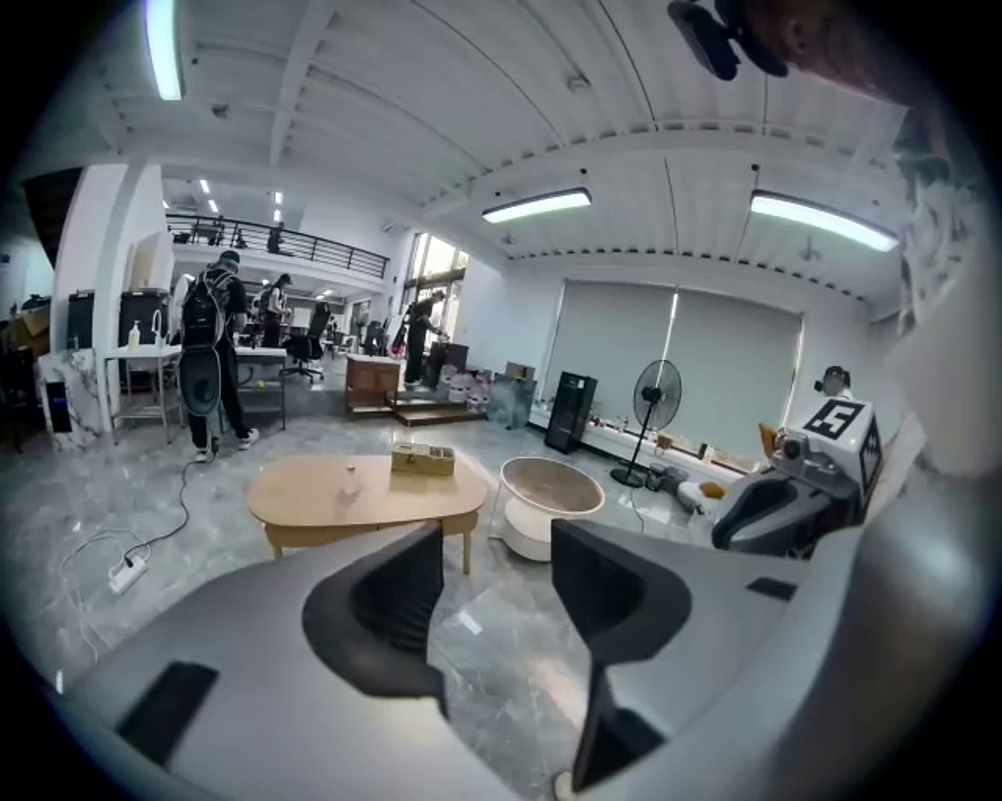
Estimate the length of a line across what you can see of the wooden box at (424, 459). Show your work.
Physical size ~ 32.8 cm
Edges: (391, 457), (455, 462)
Apparent size = sqrt((455 - 391)**2 + (462 - 457)**2) = 64 px
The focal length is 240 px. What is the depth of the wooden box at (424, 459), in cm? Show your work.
Depth = focal length * physical size / apparent size = 240 * 32.8 / 64 = 123.0 cm
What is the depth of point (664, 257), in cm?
266.2
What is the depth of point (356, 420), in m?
2.822
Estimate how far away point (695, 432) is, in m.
2.796
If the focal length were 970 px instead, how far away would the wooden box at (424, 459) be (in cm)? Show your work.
Depth = focal length * physical size / apparent size = 970 * 32.8 / 64 = 497.1 cm
